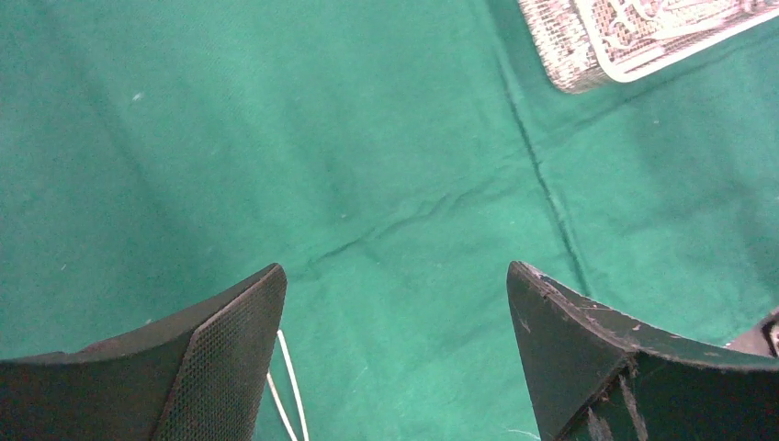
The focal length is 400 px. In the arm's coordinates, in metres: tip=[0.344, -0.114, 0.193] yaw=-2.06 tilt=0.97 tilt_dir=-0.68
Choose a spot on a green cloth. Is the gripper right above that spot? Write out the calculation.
Green cloth: at (347, 140)
Spot straight below the gripper: (336, 261)
Offset right in the image ≈ 0.006 m
Offset up in the image ≈ 0.096 m
Image right, in the arm's axes = (cos(yaw), sin(yaw)) = (cos(-2.06), sin(-2.06)) = (-0.470, -0.883)
Image up, in the arm's axes = (-sin(yaw), cos(yaw)) = (0.883, -0.470)
Move = offset right × image right + offset up × image up = 0.006 × (-0.470, -0.883) + 0.096 × (0.883, -0.470) = (0.082, -0.050) m
New position = tip + move = (0.344, -0.114) + (0.082, -0.050) = (0.426, -0.164) m
Distance to move = √(0.082² + (-0.050)²) = 0.096 m
Lined up (within 0.02 m)? 0.096 ≥ 0.02, so no
